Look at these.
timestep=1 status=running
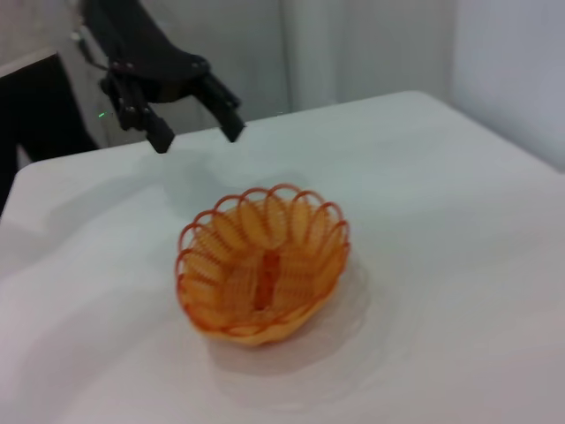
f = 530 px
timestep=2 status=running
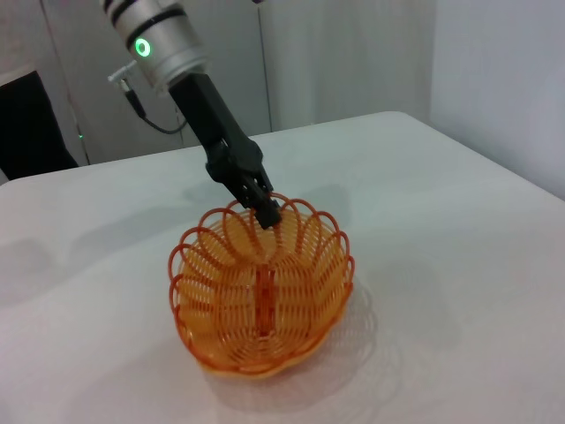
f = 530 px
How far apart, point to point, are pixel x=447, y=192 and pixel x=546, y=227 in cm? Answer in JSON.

{"estimate_cm": 11.4}

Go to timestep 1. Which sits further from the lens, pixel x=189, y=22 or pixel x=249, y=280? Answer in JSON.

{"estimate": "pixel x=189, y=22"}

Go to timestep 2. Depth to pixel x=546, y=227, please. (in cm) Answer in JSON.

{"estimate_cm": 53.9}

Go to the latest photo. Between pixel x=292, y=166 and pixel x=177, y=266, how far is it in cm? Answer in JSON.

{"estimate_cm": 24.2}

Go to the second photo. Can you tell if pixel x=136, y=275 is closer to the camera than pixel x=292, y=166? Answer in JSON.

{"estimate": true}

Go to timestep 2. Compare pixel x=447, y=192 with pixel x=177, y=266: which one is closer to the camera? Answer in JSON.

{"estimate": "pixel x=177, y=266"}

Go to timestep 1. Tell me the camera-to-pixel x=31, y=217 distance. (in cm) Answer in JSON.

{"estimate_cm": 58.9}

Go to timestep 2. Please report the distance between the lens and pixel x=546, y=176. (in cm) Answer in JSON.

{"estimate_cm": 63.0}

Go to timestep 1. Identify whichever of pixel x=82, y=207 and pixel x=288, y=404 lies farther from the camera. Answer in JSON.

{"estimate": "pixel x=82, y=207"}

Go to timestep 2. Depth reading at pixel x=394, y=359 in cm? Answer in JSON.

{"estimate_cm": 39.3}

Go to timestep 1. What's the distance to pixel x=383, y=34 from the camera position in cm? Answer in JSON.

{"estimate_cm": 100.4}

